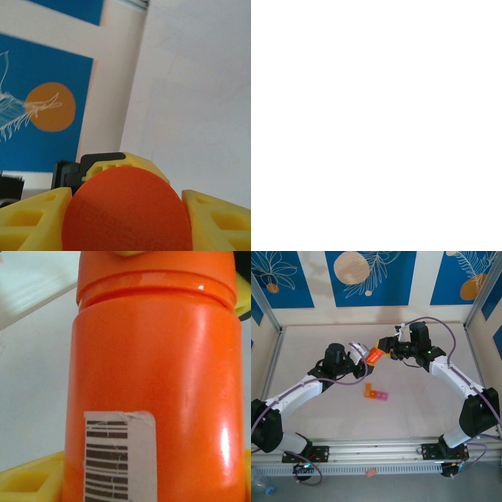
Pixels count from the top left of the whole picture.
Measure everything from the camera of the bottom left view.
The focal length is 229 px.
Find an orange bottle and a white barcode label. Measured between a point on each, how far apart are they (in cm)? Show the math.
Orange bottle: pixel (154, 378), depth ≈ 5.3 cm
White barcode label: pixel (120, 459), depth ≈ 5.3 cm
Difference in the image plane ≈ 2.0 cm
Depth difference = 5.3 − 5.3 = 0.0 cm
Straight-line distance = √(difference in the image plane² + depth difference²) = √(2.0² + 0.0²) = 2.0 cm
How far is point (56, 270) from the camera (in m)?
0.55
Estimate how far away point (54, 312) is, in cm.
52.0
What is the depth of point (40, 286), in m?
0.53
